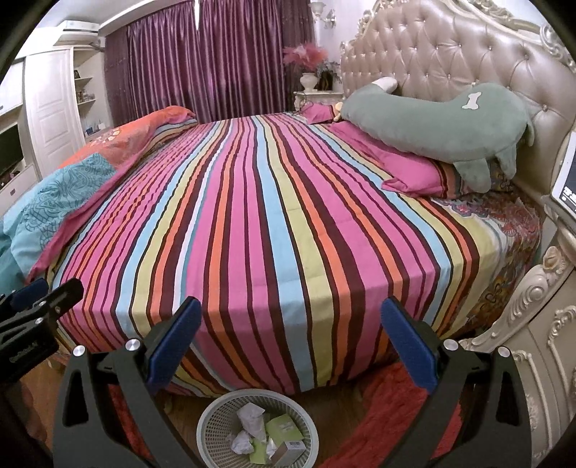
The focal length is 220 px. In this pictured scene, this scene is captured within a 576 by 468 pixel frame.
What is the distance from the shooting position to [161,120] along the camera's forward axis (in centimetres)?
95.3

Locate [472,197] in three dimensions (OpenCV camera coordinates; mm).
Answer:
(482, -103, 440)

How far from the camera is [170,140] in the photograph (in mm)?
1085

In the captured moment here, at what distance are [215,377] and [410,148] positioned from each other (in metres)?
0.660

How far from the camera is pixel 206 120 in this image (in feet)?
8.178

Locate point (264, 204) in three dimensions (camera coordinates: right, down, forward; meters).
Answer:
(-0.057, -0.063, 0.442)

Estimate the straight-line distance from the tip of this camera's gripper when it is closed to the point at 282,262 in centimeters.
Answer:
18.9

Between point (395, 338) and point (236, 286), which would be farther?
point (236, 286)

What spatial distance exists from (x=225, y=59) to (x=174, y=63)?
2.325 ft

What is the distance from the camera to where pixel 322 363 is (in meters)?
0.341

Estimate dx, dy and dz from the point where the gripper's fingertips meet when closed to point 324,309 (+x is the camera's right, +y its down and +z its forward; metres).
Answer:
(0.041, 0.061, 0.150)

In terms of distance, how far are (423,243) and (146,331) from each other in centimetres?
46.7

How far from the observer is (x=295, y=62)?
1659 mm

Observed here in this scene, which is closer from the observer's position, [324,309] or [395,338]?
[395,338]

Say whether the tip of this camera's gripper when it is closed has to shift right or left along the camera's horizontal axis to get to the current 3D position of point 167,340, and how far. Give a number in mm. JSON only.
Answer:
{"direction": "left", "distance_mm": 51}

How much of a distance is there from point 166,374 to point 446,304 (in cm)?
43.5

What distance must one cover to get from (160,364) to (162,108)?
3268mm

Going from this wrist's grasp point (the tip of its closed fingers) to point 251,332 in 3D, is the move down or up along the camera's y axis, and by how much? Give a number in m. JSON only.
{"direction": "down", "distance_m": 0.095}

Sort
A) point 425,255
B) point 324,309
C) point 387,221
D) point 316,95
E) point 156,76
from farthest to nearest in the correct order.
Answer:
point 156,76
point 316,95
point 387,221
point 425,255
point 324,309

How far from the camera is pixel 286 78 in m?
2.362

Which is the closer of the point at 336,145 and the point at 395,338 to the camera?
the point at 395,338

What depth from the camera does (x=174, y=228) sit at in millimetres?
398

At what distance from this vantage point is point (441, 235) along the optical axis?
333 mm

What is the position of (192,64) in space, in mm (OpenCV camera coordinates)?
(-1291, -2190, 1972)

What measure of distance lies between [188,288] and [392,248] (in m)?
0.315

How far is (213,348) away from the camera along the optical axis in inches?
11.35

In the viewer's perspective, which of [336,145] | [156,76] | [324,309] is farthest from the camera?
[156,76]
